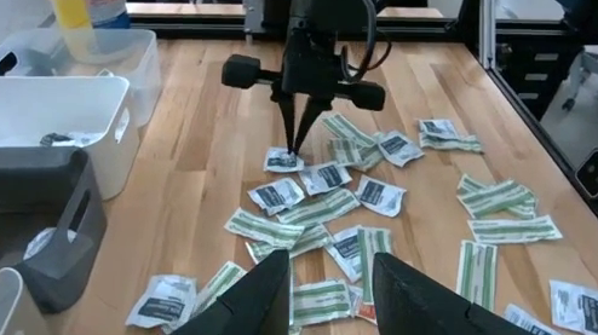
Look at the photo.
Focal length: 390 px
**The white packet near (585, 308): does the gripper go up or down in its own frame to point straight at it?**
down

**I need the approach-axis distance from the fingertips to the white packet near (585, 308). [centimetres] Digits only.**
20.5

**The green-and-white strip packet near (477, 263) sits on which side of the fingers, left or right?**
right

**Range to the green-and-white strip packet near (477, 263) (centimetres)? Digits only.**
38.7

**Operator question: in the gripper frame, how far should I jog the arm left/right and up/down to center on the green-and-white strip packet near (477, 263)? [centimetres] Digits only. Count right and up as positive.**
[16.3, -12.8]

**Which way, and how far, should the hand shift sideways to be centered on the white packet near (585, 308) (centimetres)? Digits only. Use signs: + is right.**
24.8

